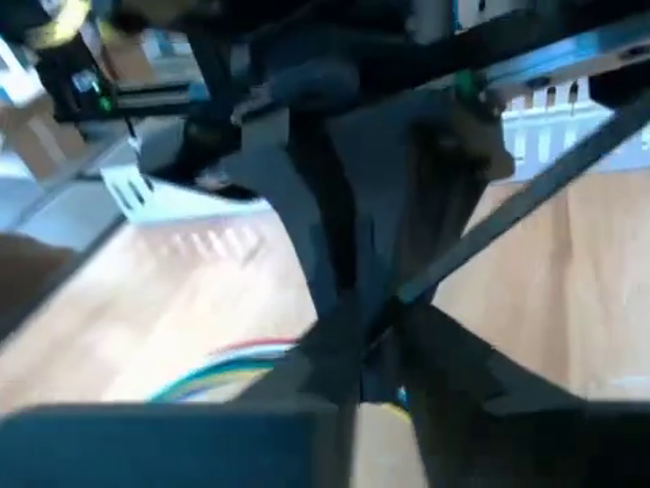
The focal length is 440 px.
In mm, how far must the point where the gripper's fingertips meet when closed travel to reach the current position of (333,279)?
19

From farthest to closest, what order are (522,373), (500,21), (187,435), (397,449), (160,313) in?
(160,313), (397,449), (500,21), (522,373), (187,435)

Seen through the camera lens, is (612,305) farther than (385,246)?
Yes

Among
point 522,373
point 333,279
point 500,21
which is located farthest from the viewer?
point 333,279

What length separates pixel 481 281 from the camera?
0.747 feet

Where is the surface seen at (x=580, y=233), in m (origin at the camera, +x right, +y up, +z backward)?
(0.141, 0.006, -0.237)

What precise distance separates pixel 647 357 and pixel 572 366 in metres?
0.030

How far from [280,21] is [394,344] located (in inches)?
3.48

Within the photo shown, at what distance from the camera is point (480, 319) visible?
21.0 centimetres

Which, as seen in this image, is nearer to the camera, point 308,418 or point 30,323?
point 308,418

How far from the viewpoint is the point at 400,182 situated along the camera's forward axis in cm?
10.8

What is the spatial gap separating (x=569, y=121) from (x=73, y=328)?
32.7 centimetres

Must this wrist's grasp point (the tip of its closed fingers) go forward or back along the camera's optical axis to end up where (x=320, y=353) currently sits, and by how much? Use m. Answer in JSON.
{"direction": "back", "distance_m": 0.037}

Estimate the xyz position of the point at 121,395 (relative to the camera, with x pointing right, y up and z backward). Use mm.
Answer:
(-104, -77, -227)

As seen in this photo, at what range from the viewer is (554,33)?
90 mm

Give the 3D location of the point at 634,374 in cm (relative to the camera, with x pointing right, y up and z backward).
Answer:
(12.5, -5.3, -17.3)

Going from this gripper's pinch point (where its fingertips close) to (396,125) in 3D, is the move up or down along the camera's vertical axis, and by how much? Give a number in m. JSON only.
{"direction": "up", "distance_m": 0.047}

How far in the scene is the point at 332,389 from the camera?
0.061m

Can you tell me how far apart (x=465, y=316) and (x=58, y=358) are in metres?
0.230

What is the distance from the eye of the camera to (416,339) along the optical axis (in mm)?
84

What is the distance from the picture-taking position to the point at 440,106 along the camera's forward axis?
101 millimetres

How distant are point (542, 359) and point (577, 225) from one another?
95 millimetres

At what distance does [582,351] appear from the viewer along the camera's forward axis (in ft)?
0.608

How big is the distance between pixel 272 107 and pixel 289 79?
0.010m

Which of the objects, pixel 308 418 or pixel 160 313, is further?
pixel 160 313

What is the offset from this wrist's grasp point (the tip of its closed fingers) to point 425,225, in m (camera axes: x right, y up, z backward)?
(0.013, 0.023, -0.004)

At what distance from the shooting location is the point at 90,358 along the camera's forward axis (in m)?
0.252
